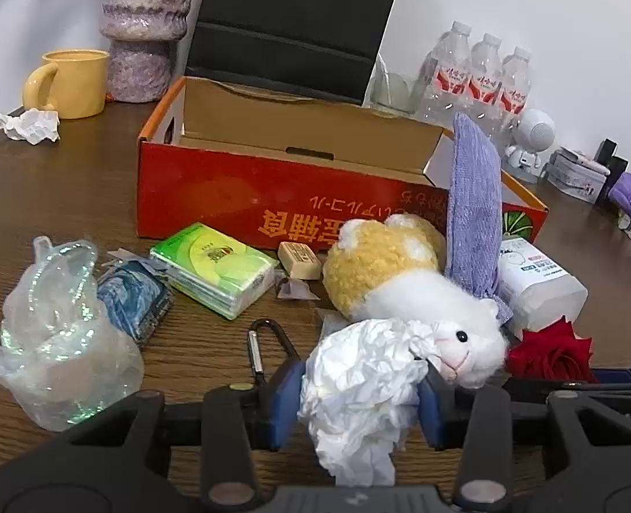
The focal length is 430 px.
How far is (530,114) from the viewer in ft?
2.242

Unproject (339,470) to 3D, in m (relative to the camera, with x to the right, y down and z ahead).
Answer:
(0.006, 0.065, 0.121)

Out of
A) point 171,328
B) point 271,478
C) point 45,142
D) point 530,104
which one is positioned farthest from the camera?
point 530,104

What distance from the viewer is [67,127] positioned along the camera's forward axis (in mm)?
437

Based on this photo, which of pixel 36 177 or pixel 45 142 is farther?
pixel 45 142

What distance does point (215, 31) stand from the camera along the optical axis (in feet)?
1.698

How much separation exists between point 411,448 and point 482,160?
0.580ft

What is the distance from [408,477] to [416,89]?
643mm

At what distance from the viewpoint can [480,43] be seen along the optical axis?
0.637 metres

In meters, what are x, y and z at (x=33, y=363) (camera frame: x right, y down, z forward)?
(-0.107, 0.039, 0.133)

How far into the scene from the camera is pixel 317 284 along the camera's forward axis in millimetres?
291

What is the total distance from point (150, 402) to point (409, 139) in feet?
1.611

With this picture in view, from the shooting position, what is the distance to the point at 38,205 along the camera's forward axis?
294 mm

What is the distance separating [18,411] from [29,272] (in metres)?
0.071

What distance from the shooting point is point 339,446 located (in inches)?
4.78

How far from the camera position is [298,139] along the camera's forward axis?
497 millimetres

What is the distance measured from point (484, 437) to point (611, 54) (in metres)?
0.933

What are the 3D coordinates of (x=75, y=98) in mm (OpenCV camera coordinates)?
(-303, -195, 452)

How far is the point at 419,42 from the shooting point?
0.655 m

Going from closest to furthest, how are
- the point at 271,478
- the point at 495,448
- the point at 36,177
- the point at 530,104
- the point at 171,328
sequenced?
the point at 495,448 < the point at 271,478 < the point at 171,328 < the point at 36,177 < the point at 530,104

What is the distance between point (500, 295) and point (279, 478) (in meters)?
0.204

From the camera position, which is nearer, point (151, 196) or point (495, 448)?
point (495, 448)
